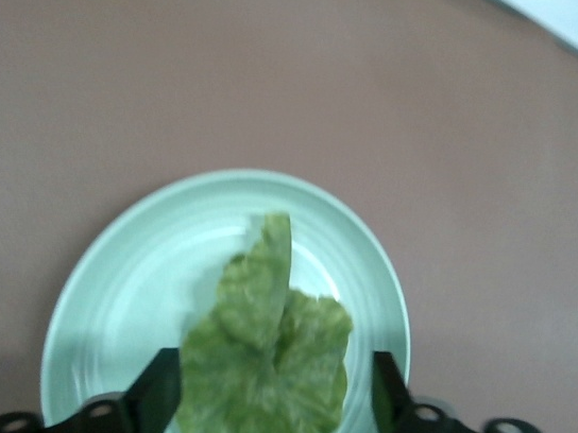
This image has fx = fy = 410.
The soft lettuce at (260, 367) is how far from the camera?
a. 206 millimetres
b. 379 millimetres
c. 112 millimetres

a

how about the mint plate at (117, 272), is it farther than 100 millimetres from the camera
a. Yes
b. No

a

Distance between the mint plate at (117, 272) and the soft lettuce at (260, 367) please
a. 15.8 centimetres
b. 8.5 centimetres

b

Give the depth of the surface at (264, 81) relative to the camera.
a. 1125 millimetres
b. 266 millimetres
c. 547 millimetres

b

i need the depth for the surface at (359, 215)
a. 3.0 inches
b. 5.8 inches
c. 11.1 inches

c

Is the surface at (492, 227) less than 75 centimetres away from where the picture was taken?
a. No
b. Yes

b

